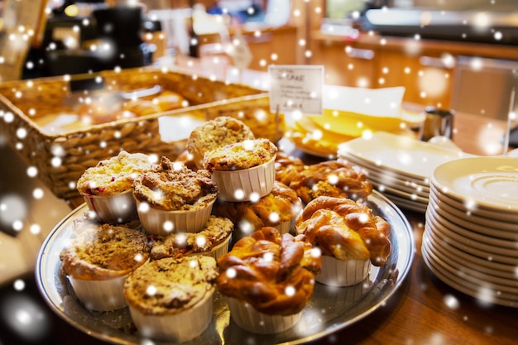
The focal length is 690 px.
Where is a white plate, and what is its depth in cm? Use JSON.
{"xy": [400, 153], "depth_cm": 90.6}
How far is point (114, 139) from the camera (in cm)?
89.5
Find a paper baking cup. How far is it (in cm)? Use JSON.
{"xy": [175, 322], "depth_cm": 61.9}
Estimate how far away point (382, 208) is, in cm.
81.7
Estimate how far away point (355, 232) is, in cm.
69.6
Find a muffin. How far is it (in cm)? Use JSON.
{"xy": [267, 280], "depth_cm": 63.5}
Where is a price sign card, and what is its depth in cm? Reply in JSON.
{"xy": [296, 88], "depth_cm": 93.4}
